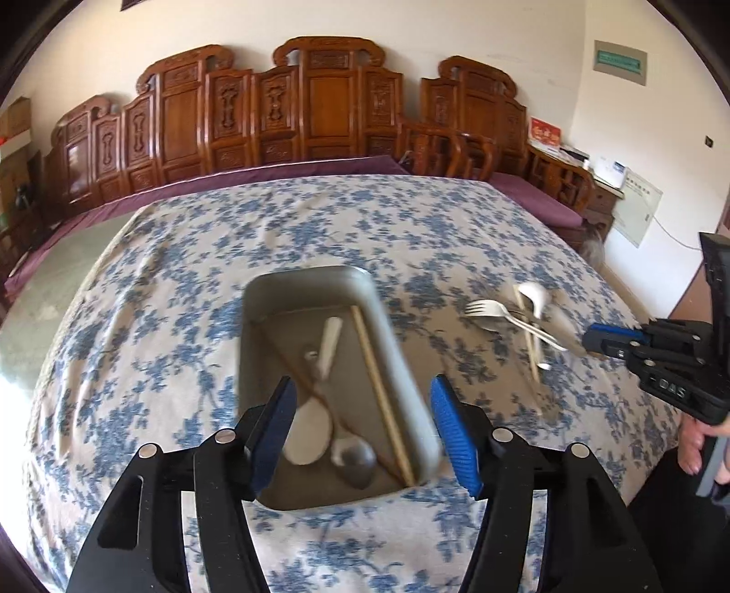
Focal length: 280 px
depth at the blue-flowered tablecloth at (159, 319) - 0.274 metres.
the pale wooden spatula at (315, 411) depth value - 0.211 metres.
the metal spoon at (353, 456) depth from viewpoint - 0.194 metres.
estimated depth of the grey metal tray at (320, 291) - 0.288 metres.
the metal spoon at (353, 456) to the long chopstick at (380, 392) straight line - 0.063 metres.
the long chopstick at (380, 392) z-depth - 0.236 metres.
